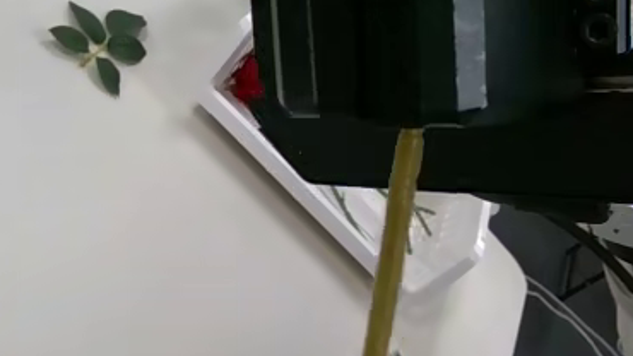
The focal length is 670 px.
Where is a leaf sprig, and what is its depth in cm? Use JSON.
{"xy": [118, 36], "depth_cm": 73.1}
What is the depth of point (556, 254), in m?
3.21
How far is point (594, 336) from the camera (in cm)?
295.2
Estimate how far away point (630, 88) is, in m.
0.11
